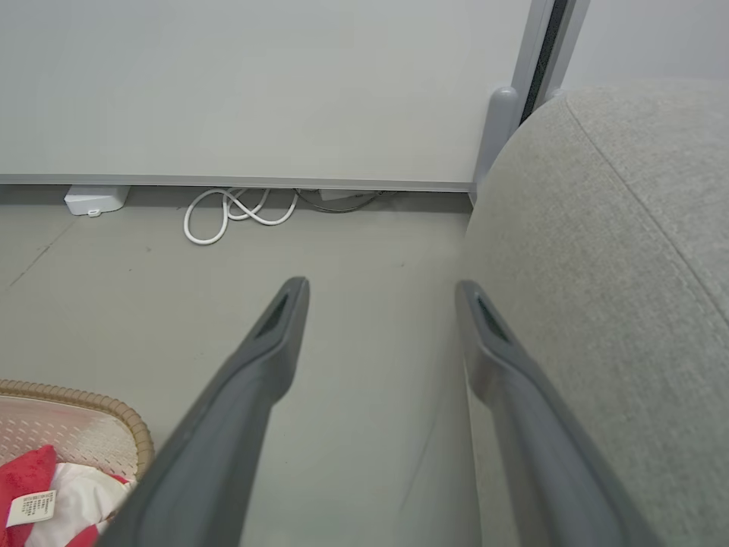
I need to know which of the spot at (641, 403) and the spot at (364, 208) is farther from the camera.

spot at (364, 208)

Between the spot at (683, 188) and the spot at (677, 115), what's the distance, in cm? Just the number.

7.7

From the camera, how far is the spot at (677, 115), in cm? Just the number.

19.8

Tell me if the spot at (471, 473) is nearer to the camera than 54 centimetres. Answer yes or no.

Yes

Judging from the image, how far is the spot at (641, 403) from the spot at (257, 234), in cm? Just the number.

61.8

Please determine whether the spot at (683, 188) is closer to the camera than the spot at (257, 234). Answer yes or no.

Yes

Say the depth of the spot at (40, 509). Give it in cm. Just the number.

30.3

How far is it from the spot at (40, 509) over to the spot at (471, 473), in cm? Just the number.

39.0

